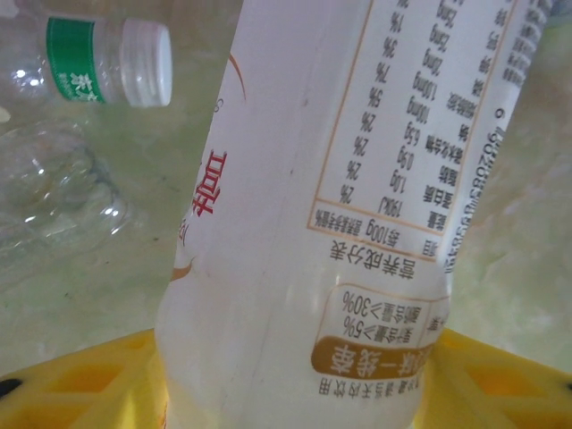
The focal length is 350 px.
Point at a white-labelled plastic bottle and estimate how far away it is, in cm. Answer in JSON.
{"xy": [360, 122], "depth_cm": 5.4}
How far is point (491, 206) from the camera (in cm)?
24.2
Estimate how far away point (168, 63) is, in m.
0.17
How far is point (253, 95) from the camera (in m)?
0.06
